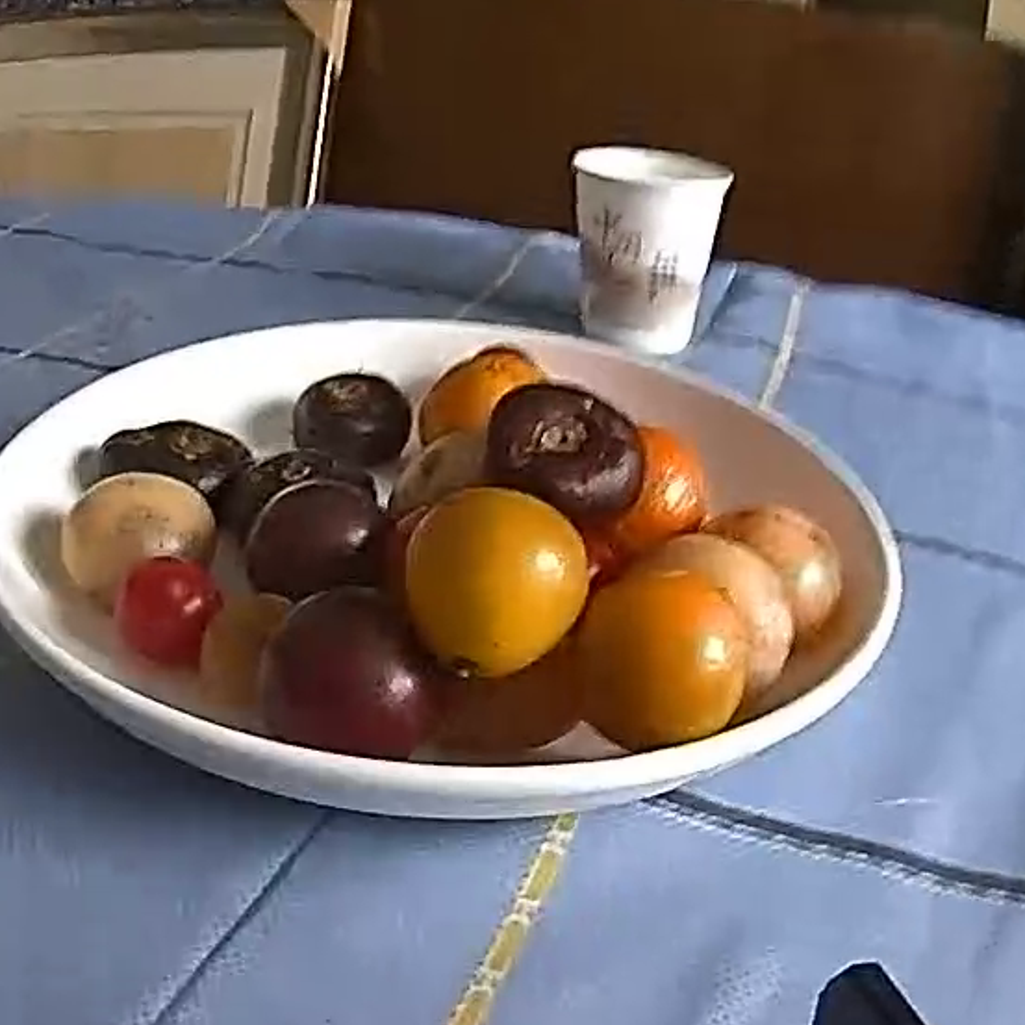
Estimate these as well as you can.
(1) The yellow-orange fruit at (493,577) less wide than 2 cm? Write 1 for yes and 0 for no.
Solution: 0
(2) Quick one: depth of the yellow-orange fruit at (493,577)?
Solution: 222 mm.
